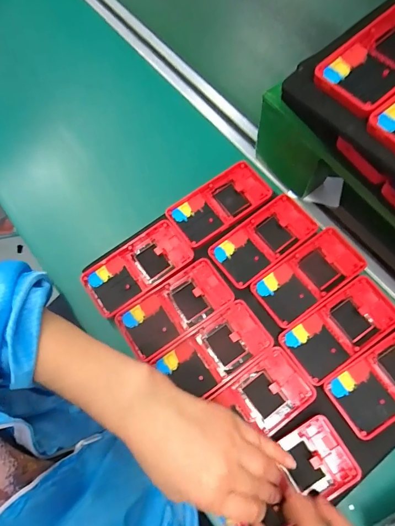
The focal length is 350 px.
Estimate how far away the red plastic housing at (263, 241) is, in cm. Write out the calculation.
Edges: (221, 271), (302, 208)
Actual size ≈ 11.9 cm
Size in pixels = √((302 − 221)² + (271 − 208)²) = 103 px
Depth = focal length × actual size / size in pixels = 350 × 11.9 / 103 = 40.4 cm
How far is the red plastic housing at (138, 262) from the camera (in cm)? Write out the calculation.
Edges: (91, 299), (182, 235)
Actual size ≈ 12.6 cm
Size in pixels = √((182 − 91)² + (299 − 235)²) = 111 px
Depth = focal length × actual size / size in pixels = 350 × 12.6 / 111 = 39.7 cm
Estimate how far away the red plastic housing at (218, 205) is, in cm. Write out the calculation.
Edges: (180, 230), (261, 176)
Actual size ≈ 11.9 cm
Size in pixels = √((261 − 180)² + (230 − 176)²) = 97 px
Depth = focal length × actual size / size in pixels = 350 × 11.9 / 97 = 42.9 cm
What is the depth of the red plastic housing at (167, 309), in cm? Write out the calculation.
Edges: (126, 341), (220, 275)
Actual size ≈ 12.7 cm
Size in pixels = √((220 − 126)² + (341 − 275)²) = 115 px
Depth = focal length × actual size / size in pixels = 350 × 12.7 / 115 = 38.7 cm
